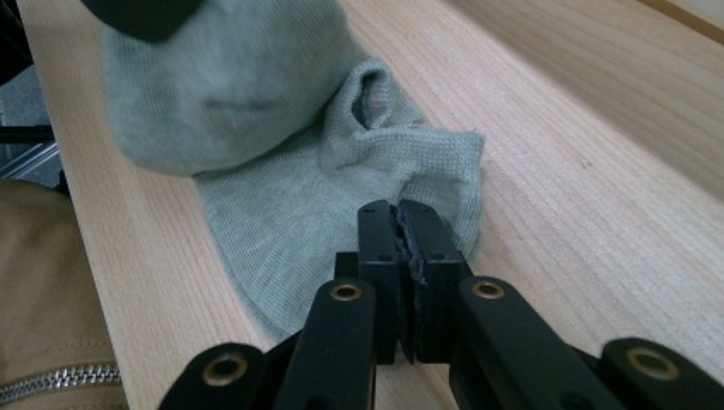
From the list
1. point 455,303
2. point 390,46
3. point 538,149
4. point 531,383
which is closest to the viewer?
point 531,383

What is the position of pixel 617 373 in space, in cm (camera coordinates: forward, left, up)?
(5.3, -3.7, -2.4)

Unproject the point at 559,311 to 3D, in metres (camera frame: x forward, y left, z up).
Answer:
(0.099, -0.053, -0.028)

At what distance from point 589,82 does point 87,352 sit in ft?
0.688

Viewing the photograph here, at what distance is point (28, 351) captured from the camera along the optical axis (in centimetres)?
14.5

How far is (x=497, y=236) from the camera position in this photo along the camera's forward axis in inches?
4.31

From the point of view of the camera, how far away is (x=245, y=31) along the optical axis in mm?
91

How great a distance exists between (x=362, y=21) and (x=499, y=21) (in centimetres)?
5.5

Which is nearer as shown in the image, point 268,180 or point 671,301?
point 671,301

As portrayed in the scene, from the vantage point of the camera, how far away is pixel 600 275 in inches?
3.93

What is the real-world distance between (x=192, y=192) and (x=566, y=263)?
0.429ft

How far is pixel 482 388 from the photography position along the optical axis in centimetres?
6.0

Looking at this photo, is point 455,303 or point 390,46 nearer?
point 455,303

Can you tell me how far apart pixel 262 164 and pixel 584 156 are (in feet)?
0.345

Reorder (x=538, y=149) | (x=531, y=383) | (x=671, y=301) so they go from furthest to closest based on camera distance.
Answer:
(x=538, y=149) > (x=671, y=301) > (x=531, y=383)

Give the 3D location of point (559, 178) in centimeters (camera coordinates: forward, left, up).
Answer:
(11.2, -6.0, 0.8)

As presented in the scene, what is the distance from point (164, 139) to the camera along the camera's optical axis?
10.9 cm

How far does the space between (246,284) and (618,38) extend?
15.0 cm

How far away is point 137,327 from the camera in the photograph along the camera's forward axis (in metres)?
0.127

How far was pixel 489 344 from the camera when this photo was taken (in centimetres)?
5.4

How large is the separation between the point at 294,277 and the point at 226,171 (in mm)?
56

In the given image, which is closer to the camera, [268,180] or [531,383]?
[531,383]

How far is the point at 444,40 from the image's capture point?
0.142 meters
